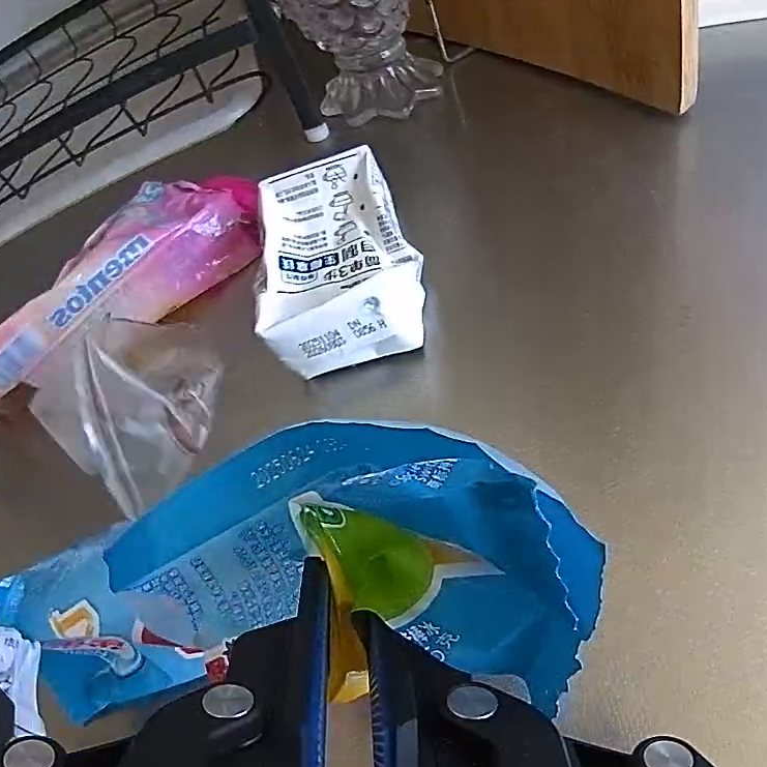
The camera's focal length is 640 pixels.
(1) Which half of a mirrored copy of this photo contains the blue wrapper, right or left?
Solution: right
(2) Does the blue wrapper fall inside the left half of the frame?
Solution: yes
